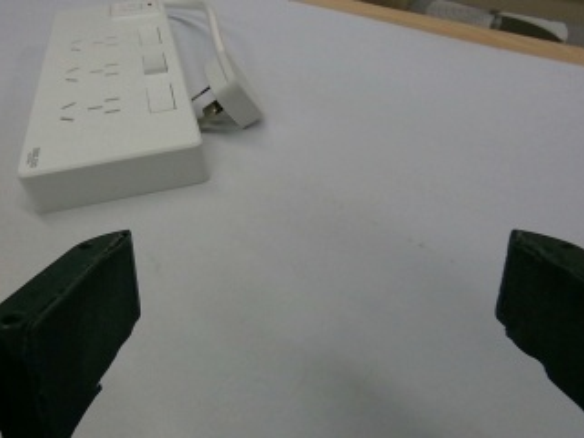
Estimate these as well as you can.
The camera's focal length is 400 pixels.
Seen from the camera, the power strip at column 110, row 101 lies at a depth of 21.7cm.
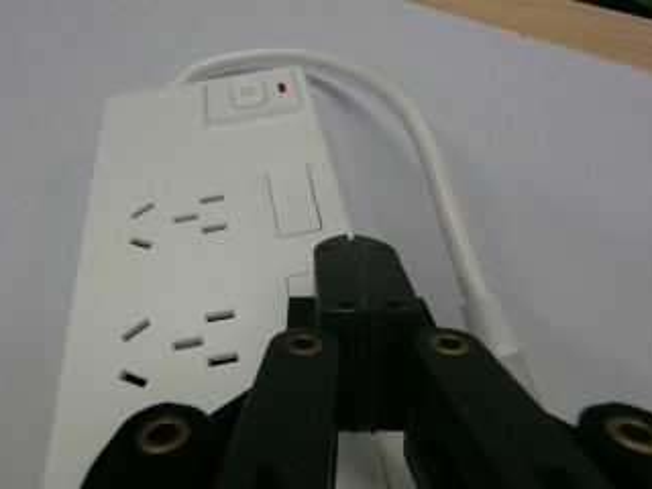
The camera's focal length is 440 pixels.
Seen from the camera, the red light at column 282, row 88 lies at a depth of 17.6cm.
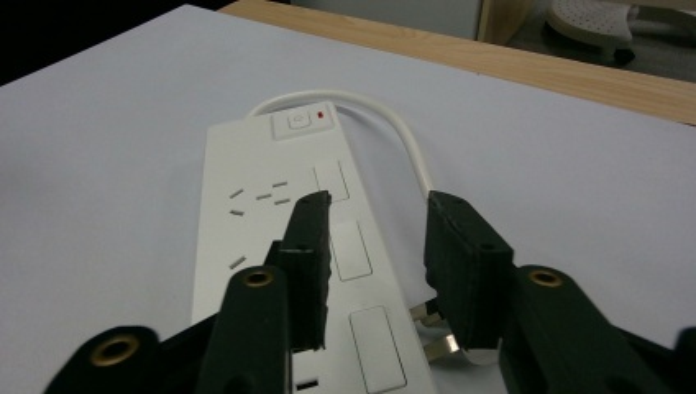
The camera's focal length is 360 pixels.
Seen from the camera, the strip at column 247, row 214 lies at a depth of 17.8cm.
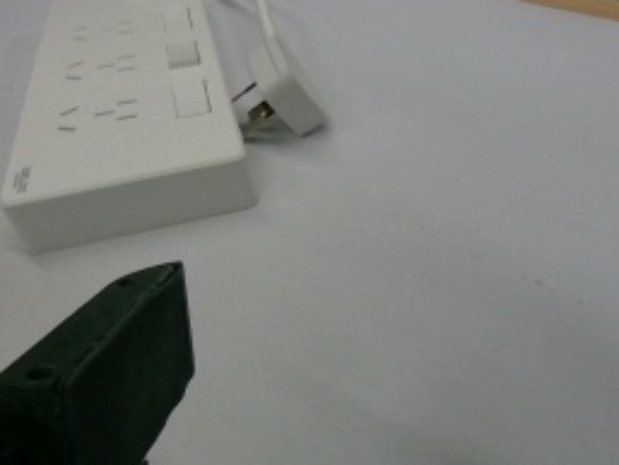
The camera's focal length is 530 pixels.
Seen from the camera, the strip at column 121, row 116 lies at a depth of 22.4cm.
